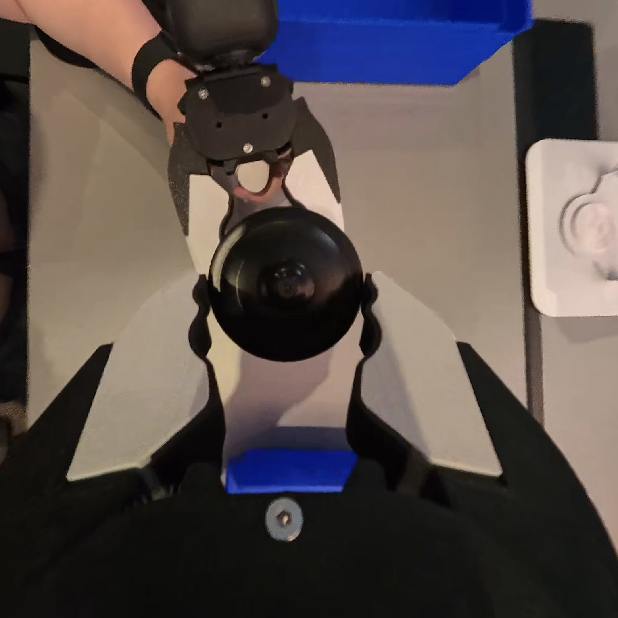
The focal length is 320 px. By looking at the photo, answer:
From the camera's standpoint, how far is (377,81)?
1.259 ft

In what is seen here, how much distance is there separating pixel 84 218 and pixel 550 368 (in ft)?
1.929

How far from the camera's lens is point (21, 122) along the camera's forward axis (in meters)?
0.447

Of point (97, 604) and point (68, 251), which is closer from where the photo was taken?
point (97, 604)

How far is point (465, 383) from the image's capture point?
0.082m

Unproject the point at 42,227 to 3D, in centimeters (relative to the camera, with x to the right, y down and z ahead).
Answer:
(-29.1, -8.9, 33.1)

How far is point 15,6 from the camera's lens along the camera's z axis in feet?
0.941

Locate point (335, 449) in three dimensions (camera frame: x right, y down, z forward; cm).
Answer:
(2.9, 16.4, 39.4)

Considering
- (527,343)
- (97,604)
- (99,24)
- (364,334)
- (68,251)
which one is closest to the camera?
(97,604)

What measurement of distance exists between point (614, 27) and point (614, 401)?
1.639 feet

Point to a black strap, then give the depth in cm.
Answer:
(149, 67), 24.4 cm

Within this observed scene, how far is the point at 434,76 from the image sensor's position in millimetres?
380

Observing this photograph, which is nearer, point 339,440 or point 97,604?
point 97,604

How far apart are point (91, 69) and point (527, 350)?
61.6 centimetres

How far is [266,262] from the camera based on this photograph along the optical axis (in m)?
0.122

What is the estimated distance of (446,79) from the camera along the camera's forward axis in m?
0.392

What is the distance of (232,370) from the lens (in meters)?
0.370

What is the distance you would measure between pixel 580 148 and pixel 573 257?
142 mm
